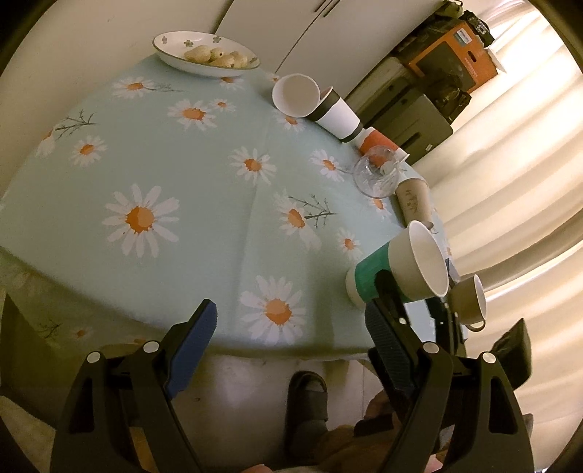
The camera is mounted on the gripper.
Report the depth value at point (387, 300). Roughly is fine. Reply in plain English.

It's roughly 6 inches from the lens.

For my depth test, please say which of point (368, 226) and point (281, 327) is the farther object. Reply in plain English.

The farther one is point (368, 226).

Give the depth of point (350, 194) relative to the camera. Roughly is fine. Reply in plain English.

I'd estimate 12 inches.

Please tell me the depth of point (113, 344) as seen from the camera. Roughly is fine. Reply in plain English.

I'd say 4 inches.

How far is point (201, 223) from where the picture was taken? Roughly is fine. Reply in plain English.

7 inches.

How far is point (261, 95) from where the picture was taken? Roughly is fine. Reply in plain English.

Roughly 13 inches from the viewpoint.

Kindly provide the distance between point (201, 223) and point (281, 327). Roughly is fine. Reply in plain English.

Looks like 4 inches.

